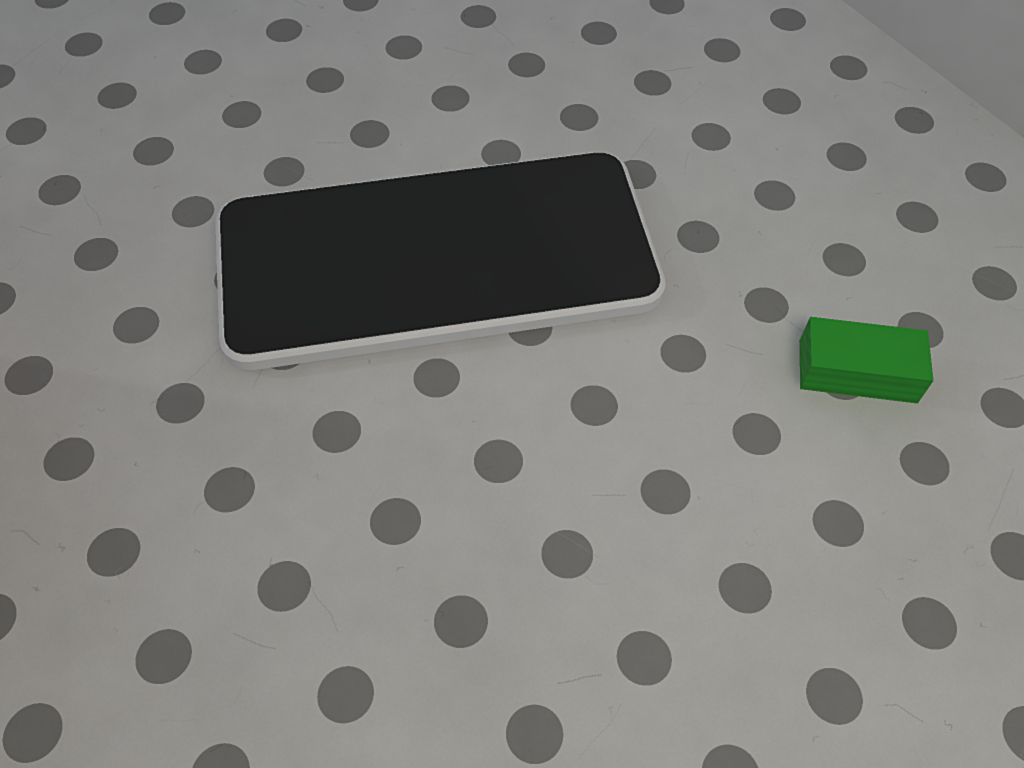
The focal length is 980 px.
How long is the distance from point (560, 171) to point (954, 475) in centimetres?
17.6

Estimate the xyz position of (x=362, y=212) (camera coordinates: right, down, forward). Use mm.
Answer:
(-55, -63, 362)

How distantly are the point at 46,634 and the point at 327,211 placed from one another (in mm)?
171

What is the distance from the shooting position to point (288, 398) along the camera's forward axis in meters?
0.328

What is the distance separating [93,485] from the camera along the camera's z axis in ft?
1.016

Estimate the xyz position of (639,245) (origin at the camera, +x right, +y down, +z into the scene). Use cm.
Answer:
(4.6, -5.0, 35.5)

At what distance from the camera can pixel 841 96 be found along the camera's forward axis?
41.0 cm

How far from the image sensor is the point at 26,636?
284mm

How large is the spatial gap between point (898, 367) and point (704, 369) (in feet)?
0.205

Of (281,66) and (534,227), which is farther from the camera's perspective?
(281,66)

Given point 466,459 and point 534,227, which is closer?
point 466,459

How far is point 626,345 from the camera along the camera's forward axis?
0.341m

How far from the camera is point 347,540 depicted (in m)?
0.301

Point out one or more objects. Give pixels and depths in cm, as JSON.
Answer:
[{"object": "phone", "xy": [431, 259], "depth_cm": 35.0}]

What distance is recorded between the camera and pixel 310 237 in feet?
1.164

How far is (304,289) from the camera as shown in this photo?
1.123 ft

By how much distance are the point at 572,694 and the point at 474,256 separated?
0.156 meters

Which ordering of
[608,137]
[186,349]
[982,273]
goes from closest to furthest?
[186,349] < [982,273] < [608,137]
